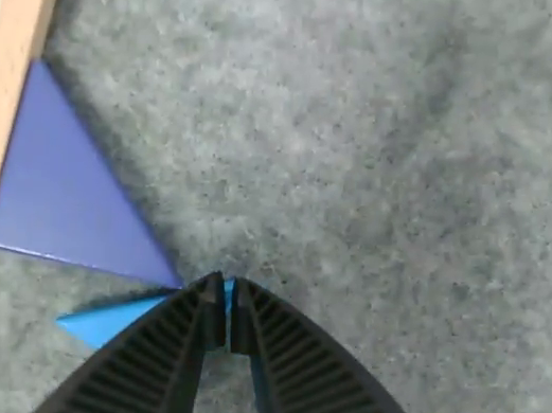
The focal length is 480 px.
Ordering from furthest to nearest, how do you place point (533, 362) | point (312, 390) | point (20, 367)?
1. point (533, 362)
2. point (20, 367)
3. point (312, 390)

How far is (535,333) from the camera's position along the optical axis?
147 millimetres

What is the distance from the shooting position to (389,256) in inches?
5.50

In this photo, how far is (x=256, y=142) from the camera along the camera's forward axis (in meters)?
0.13

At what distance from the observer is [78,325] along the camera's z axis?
11.9 centimetres

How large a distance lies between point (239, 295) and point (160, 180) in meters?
0.04

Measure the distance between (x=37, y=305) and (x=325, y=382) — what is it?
0.263ft

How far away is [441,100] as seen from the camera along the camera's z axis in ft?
0.47

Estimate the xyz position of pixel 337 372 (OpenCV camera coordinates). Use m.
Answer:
(0.012, 0.032, 0.091)

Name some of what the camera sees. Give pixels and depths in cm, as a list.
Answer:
- purple triangle [63,203]: 11.6 cm

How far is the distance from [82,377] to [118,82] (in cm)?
7.7

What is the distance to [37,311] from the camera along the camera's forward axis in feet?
0.41

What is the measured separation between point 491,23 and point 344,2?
4.5cm

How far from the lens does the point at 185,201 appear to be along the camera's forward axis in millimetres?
130

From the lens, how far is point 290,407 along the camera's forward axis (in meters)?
0.08

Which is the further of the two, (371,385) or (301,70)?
(301,70)

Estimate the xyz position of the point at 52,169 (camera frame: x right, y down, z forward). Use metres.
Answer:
(-0.055, -0.009, 0.116)
